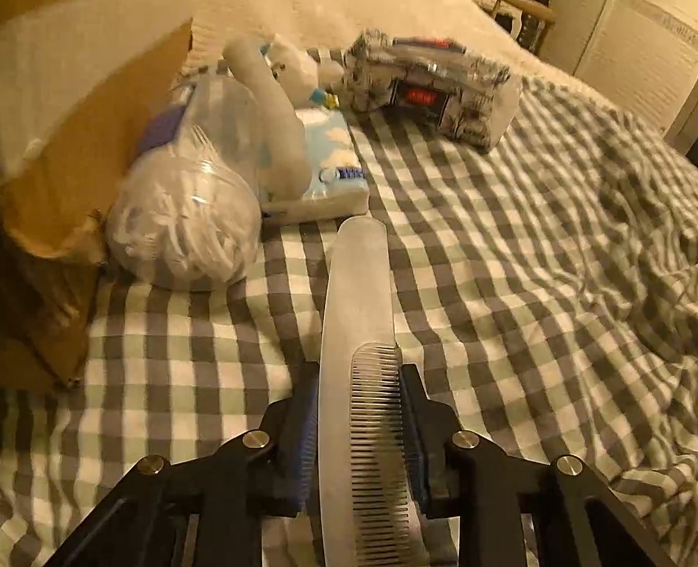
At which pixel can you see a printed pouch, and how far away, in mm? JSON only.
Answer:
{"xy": [428, 90], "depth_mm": 203}

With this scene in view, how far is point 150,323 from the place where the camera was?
123mm

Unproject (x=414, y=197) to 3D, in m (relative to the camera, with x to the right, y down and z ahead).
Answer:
(0.036, -0.048, 0.190)

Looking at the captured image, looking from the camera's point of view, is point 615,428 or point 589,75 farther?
point 589,75

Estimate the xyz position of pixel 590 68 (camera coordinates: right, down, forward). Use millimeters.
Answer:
(1501, -1367, 1502)

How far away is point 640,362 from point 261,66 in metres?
0.273

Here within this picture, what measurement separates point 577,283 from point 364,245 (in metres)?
0.127

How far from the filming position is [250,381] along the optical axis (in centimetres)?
12.1

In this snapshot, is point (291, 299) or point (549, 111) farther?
point (549, 111)

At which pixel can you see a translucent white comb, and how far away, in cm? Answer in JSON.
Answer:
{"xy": [357, 329], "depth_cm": 13.5}

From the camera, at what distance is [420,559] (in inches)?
3.65

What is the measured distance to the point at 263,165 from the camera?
0.147 m

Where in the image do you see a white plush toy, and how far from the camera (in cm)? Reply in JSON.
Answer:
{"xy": [292, 67], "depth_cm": 18.3}

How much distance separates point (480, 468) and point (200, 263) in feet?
0.371

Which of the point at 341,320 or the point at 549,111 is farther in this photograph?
the point at 549,111

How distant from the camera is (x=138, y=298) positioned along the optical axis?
127mm

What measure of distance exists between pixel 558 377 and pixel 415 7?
1.567ft

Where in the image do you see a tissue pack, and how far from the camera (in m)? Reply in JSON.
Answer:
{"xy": [332, 164], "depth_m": 0.164}

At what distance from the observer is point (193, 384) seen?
0.115m

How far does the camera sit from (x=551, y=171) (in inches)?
8.77

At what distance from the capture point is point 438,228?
179 mm
